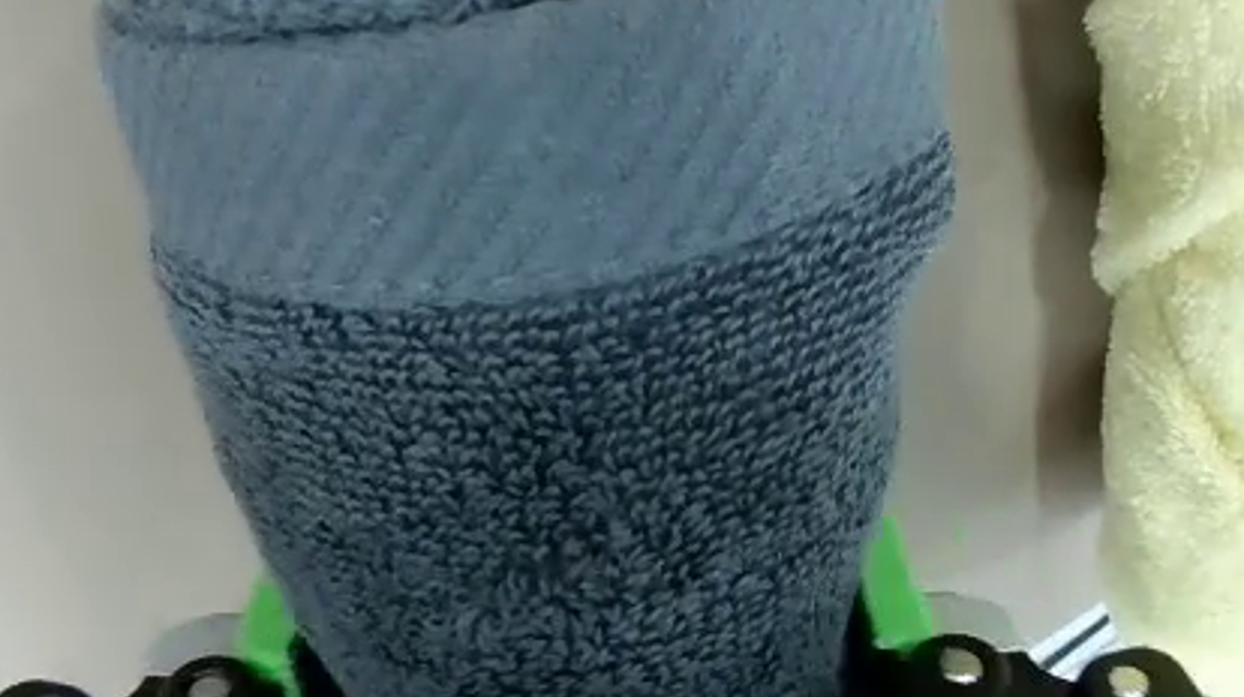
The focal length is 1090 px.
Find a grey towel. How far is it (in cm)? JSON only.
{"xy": [521, 52], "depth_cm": 7.0}
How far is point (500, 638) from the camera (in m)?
0.09
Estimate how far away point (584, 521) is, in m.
0.09
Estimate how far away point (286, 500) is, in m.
0.09
